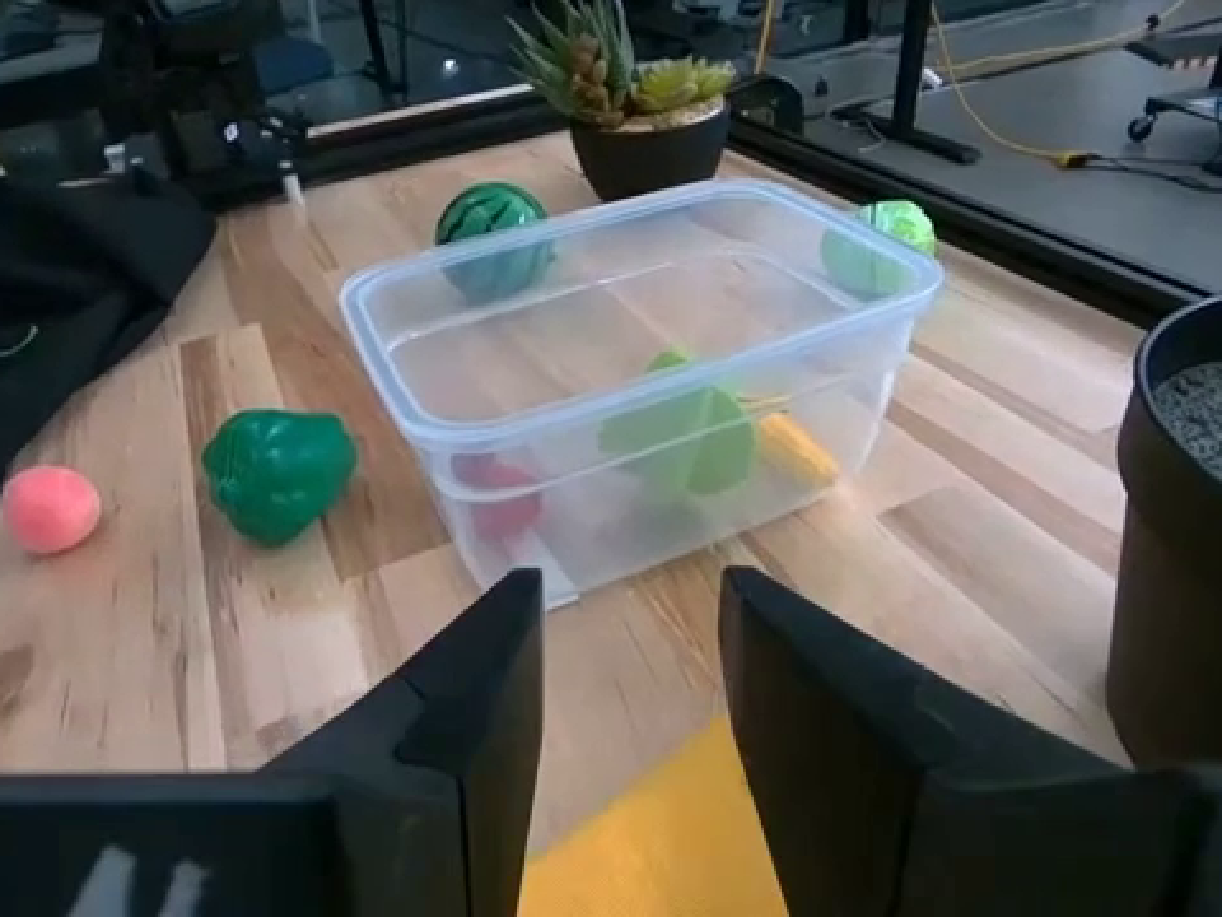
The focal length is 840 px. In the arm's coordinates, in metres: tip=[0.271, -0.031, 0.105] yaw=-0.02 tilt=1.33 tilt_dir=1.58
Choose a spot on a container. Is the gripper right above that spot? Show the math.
Container: at (635, 403)
Where the gripper would land: below the picture
Offset right in the picture ≈ 0.006 m
Offset up in the picture ≈ 0.106 m
Picture right, in the arm's axes = (cos(yaw), sin(yaw)) = (cos(-0.02), sin(-0.02)) = (1.000, -0.020)
Picture up, in the arm's axes = (-sin(yaw), cos(yaw)) = (0.020, 1.000)
Move = offset right · picture right + offset up · picture up = 0.006 · (1.000, -0.020) + 0.106 · (0.020, 1.000) = (0.008, 0.106) m
Target = tip + move = (0.271, -0.031) + (0.008, 0.106) = (0.279, 0.075) m
Distance to move = √(0.008² + 0.106²) = 0.106 m
Lined up (within 0.02 m)? 0.106 ≥ 0.02, so no
